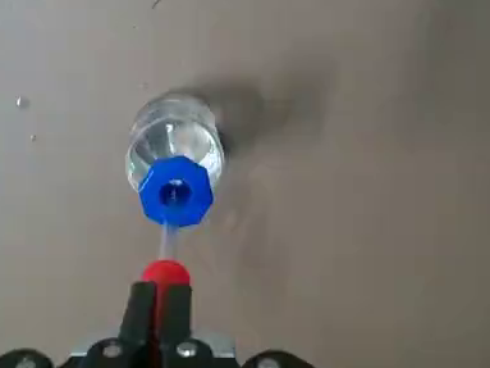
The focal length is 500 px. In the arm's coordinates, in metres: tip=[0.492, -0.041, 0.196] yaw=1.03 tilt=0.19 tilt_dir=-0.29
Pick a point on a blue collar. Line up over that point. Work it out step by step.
Blue collar: at (173, 191)
Going straight down, the gripper lands at: (165, 194)
Error right in the picture ≈ 0.004 m
Error up in the picture ≈ -0.001 m
Picture right, in the arm's axes = (cos(yaw), sin(yaw)) = (cos(1.03), sin(1.03)) = (0.515, 0.857)
Picture up, in the arm's axes = (-sin(yaw), cos(yaw)) = (-0.857, 0.515)
Move = error right × picture right + error up × picture up = 0.004 × (0.515, 0.857) + (-0.001) × (-0.857, 0.515) = (0.003, 0.003) m
Target = tip + move = (0.492, -0.041) + (0.003, 0.003) = (0.495, -0.038) m
Distance to move = √(0.003² + 0.003²) = 0.004 m
Lined up already (within 0.02 m)? 0.004 < 0.02, so yes
